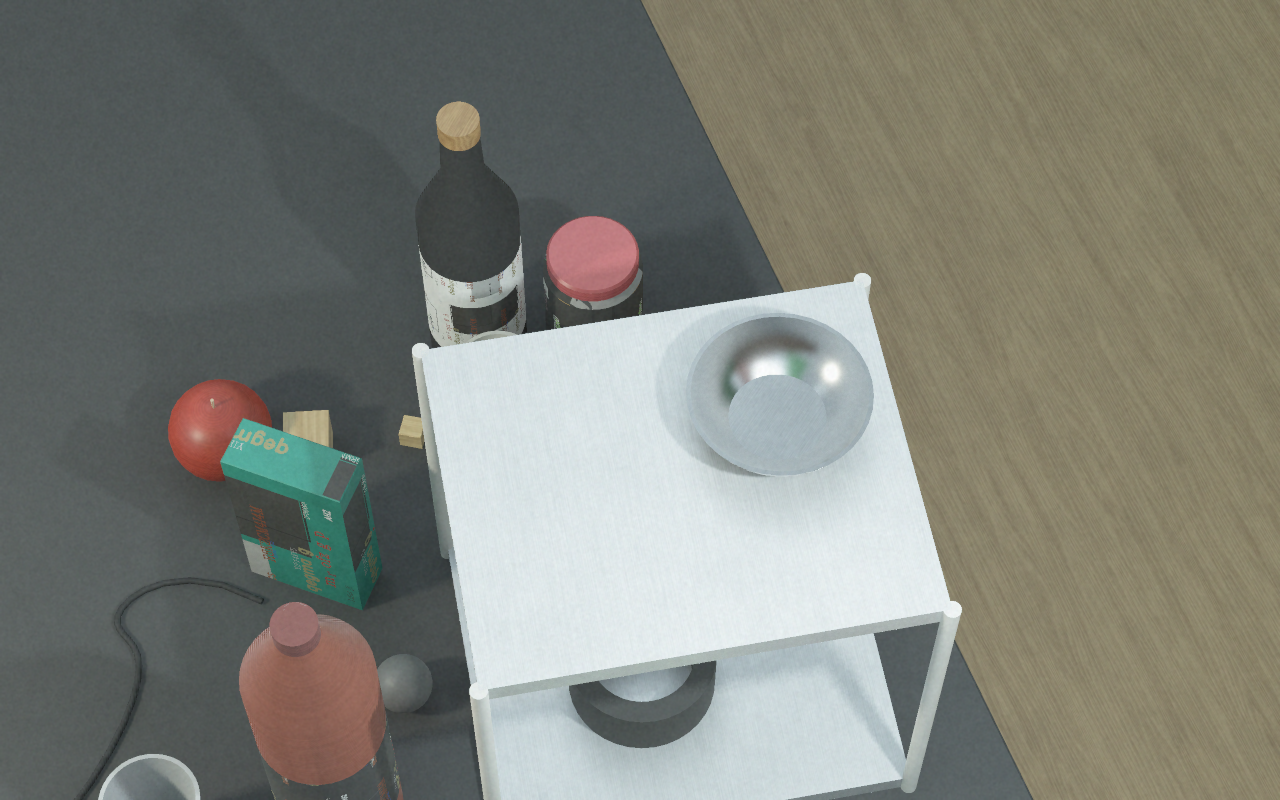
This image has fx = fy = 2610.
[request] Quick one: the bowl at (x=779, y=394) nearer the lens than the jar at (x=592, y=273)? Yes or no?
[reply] Yes.
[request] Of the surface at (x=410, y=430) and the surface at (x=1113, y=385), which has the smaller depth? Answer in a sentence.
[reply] Between the surface at (x=410, y=430) and the surface at (x=1113, y=385), the one closer to the camera is the surface at (x=410, y=430).
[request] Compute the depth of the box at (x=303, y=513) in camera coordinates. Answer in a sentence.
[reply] The box at (x=303, y=513) lies at roughly 1.84 meters from the camera.
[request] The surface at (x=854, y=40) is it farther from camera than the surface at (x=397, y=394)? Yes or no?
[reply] Yes.
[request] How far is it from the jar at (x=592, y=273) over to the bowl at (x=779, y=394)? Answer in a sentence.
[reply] A straight line from the jar at (x=592, y=273) to the bowl at (x=779, y=394) would be 0.32 meters long.
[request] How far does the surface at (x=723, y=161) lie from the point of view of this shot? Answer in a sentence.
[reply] Along the camera's viewing axis, the surface at (x=723, y=161) is 2.91 meters out.
